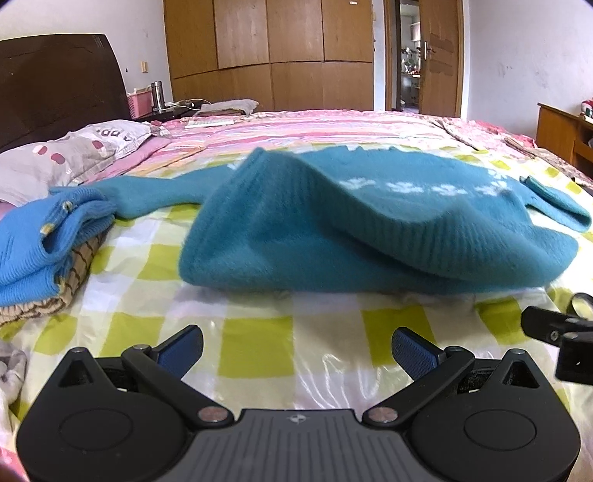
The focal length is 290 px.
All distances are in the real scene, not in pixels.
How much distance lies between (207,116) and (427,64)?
2.03m

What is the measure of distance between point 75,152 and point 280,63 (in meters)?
1.92

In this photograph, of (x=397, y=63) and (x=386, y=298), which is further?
(x=397, y=63)

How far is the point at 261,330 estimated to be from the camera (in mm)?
214

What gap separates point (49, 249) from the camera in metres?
0.21

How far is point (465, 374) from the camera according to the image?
0.250 ft

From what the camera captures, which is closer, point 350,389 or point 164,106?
point 350,389

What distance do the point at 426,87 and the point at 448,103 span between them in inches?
20.26

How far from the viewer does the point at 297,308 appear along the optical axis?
0.759ft

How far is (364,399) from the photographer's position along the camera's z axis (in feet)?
0.53

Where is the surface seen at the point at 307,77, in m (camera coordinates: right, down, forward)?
(0.089, -1.304, 2.042)

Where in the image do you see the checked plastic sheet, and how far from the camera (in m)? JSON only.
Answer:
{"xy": [255, 341], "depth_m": 0.205}

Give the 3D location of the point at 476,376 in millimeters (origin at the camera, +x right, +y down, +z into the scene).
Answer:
(63, 46, 78)

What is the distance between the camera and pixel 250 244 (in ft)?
0.85

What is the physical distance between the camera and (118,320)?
0.712ft

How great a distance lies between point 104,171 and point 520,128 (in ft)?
9.31

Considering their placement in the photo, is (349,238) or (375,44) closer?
(349,238)

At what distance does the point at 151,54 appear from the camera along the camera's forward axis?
63.97 inches

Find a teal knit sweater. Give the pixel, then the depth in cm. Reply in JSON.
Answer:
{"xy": [372, 233], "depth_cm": 19.5}
